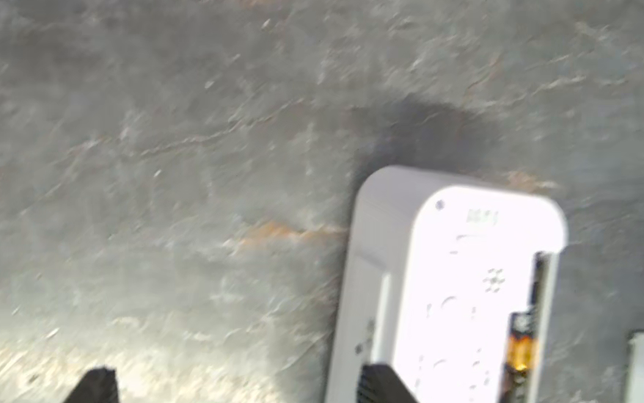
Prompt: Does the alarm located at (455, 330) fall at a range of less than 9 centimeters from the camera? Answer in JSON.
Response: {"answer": false}

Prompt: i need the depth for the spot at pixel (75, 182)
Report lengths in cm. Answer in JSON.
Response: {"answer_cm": 17.7}

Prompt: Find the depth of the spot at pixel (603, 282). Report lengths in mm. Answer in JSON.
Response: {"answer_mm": 321}

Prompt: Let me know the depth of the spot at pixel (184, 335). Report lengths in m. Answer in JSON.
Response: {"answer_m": 0.210}

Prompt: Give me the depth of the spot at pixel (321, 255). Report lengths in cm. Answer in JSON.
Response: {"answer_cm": 23.4}

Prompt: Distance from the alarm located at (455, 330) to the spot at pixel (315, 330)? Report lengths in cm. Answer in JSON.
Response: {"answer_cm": 6.1}

